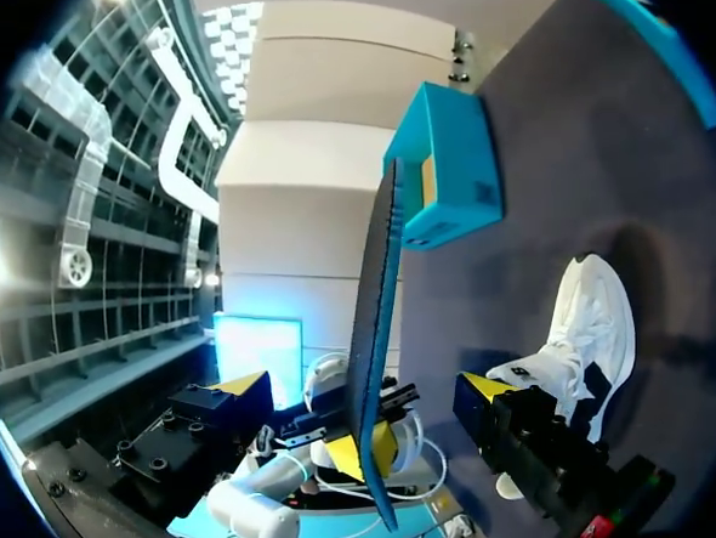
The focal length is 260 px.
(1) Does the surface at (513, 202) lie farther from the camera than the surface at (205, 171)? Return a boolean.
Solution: False
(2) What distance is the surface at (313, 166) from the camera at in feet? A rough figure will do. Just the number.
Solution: 6
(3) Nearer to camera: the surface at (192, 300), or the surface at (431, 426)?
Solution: surface at (431, 426)
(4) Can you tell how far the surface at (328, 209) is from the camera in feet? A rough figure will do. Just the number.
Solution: 6
